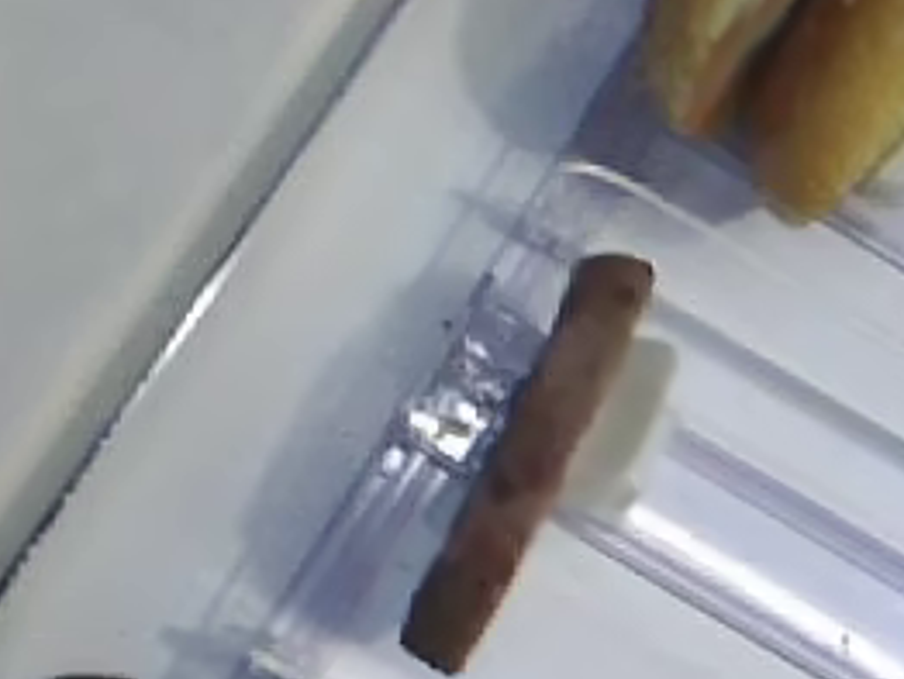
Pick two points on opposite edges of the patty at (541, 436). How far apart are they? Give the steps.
Real size ≈ 8.8 cm
Opposite edges: (427, 666), (631, 255)
Size in pixels = sqrt((631 - 427)^2 + (666 - 255)^2) = 459 px
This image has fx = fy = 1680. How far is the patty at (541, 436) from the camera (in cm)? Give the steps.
Distance = focal length * real size / size in pixels = 1680 * 8.8 / 459 = 32.2 cm
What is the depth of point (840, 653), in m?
0.392
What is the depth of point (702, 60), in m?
0.328
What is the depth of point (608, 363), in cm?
30.6
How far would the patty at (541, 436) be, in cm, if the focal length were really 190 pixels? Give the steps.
Distance = focal length * real size / size in pixels = 190 * 8.8 / 459 = 3.6 cm
